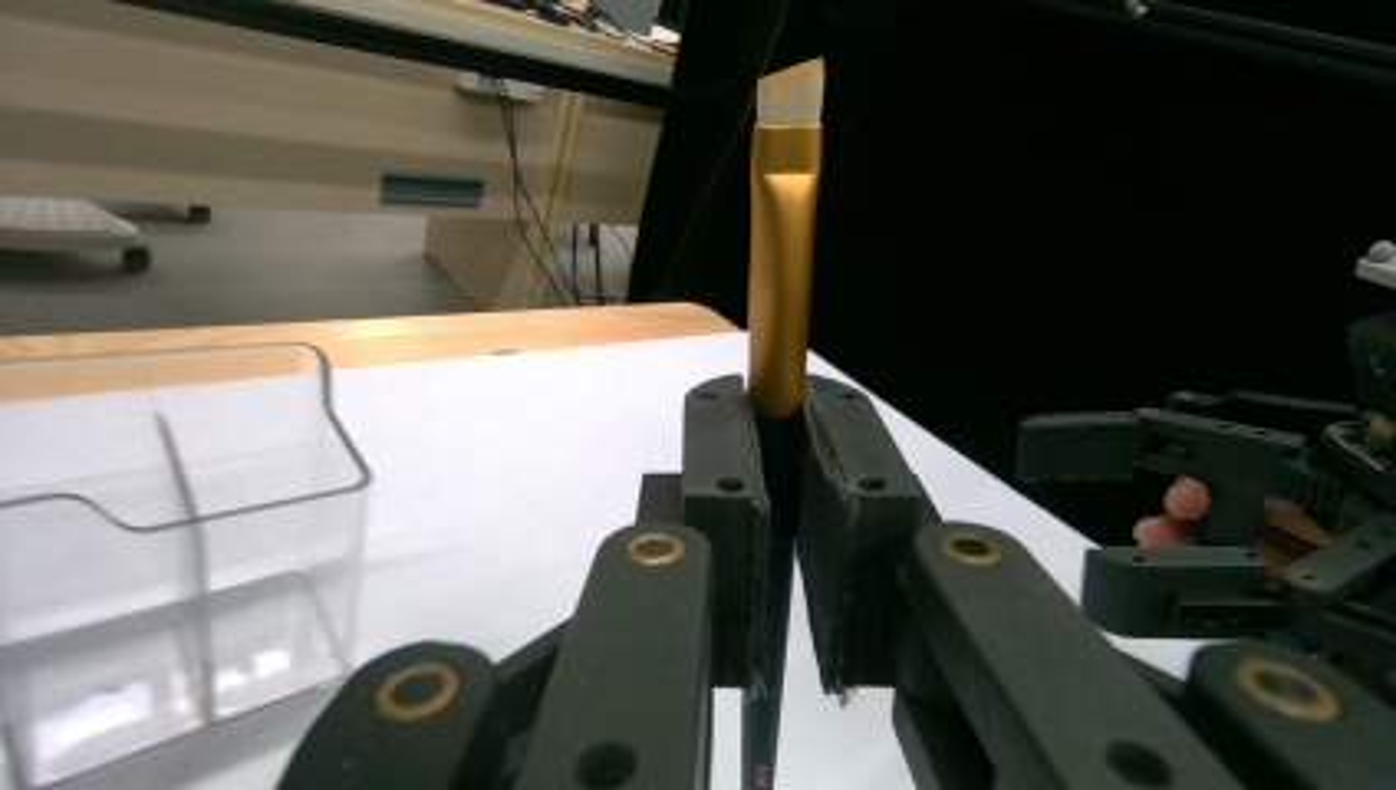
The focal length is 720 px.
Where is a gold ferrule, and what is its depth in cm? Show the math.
Location: (788, 146)
Opposite edges: (780, 416), (787, 126)
Apparent size = sqrt((787 - 780)^2 + (416 - 126)^2) = 290 px
Physical size: about 3.8 cm
Distance from the camera = focal length * physical size / apparent size = 720 * 3.8 / 290 = 9.4 cm
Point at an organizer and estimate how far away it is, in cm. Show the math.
Location: (186, 475)
Opposite edges: (186, 353), (186, 735)
Apparent size = 735 - 353 = 382 px
Physical size: about 11.5 cm
Distance from the camera = focal length * physical size / apparent size = 720 * 11.5 / 382 = 21.7 cm
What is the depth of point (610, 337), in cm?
59.4
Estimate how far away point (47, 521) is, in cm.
15.6
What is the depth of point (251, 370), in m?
0.223
